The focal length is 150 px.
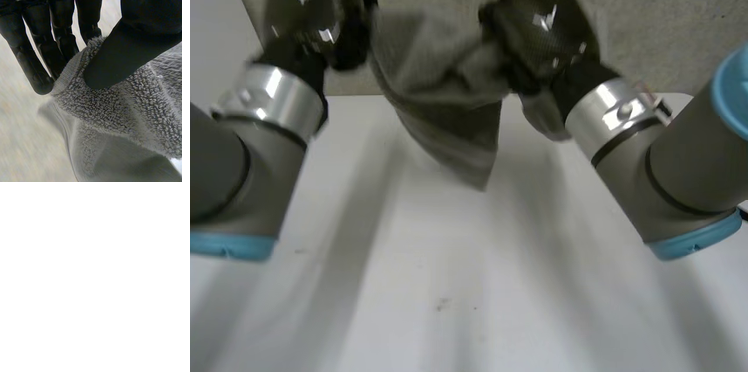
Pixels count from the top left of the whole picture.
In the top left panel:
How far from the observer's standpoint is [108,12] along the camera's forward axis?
825 millimetres

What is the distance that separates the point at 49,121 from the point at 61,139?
0.087m

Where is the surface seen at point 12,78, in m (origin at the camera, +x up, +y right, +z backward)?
(0.051, -0.323, -0.597)

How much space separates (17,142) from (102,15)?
74.4 cm

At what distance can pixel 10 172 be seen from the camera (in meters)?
0.528

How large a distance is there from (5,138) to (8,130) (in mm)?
30

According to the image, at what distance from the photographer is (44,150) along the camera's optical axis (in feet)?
1.903

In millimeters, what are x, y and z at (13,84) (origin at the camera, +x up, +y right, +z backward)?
(27, -318, -593)

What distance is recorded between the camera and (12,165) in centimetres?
53.4

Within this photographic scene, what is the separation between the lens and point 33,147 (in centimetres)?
56.9

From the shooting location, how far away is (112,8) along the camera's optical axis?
0.837m

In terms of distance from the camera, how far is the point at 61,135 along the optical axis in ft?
2.011

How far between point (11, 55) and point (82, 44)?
328 millimetres

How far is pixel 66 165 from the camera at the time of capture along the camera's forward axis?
23.38 inches
